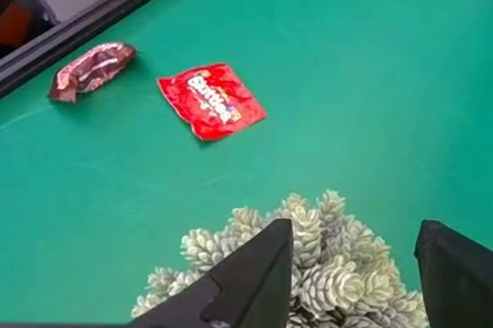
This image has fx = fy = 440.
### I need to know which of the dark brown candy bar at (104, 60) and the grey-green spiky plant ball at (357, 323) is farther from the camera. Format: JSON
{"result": "dark brown candy bar"}

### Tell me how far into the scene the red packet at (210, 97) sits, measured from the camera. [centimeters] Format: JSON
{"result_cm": 42.2}

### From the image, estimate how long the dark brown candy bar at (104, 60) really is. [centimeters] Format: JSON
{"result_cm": 8.3}

